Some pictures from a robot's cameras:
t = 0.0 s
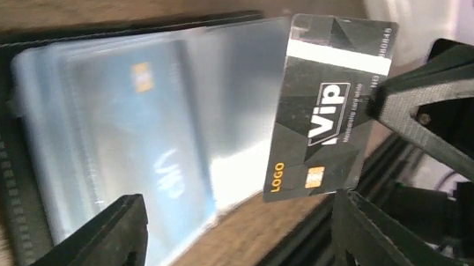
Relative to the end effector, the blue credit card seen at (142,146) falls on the left.
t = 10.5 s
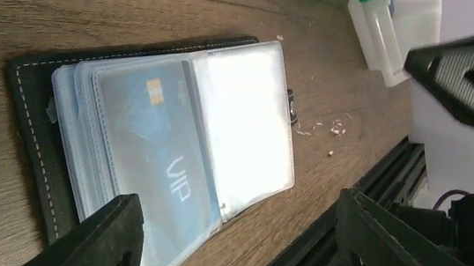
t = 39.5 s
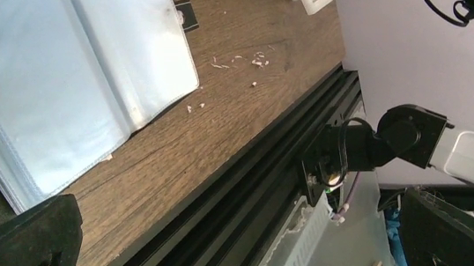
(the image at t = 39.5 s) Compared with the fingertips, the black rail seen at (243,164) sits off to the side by 4mm right.
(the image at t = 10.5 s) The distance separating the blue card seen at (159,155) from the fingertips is 67mm.
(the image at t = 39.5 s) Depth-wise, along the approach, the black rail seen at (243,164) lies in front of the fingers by 186mm.
